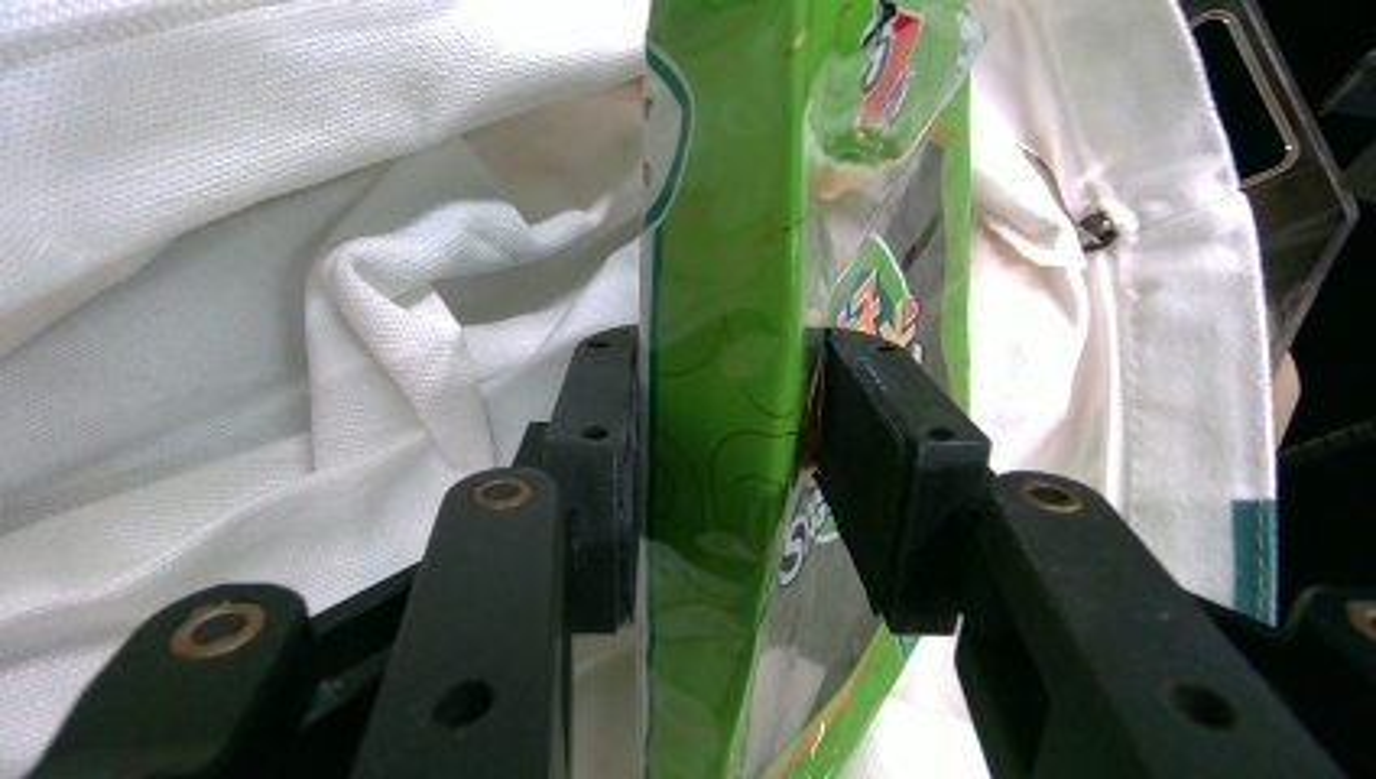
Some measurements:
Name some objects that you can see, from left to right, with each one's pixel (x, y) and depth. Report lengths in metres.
white cloth bag: [277, 277]; 0.120 m
white cloth bag: [1118, 322]; 0.170 m

